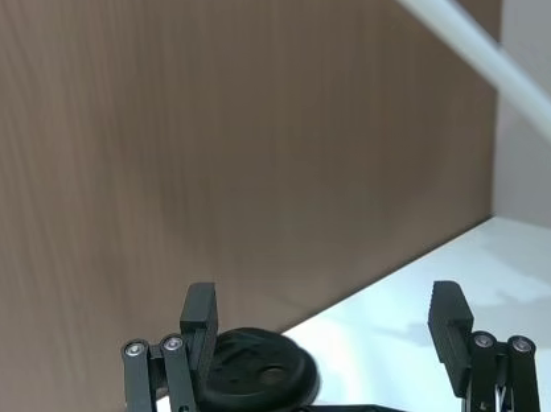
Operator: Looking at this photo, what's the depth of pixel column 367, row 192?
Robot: 62.4 centimeters
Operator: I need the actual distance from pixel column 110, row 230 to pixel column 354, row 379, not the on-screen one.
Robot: 25.6 centimeters
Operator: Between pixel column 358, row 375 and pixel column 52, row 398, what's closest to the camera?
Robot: pixel column 52, row 398
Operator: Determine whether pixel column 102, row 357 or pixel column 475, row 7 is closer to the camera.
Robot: pixel column 102, row 357
